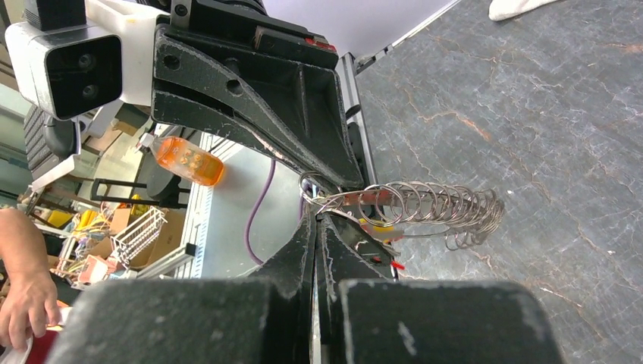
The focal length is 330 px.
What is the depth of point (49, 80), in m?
0.15
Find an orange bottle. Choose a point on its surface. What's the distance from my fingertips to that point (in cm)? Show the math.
Where the fingertips would meet: at (316, 220), depth ≈ 15.0 cm
Orange bottle: at (181, 157), depth ≈ 78.3 cm
Forward = object depth - fingertip depth = 78.3 - 15.0 = 63.3 cm
Right of the fingertips ≈ -32.9 cm
Down from the fingertips ≈ -7.8 cm
Straight-line distance = √(forward² + right² + down²) = √(63.3² + (-32.9)² + (-7.8)²) = 71.8 cm
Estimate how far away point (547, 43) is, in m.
0.42
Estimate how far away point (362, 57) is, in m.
0.71
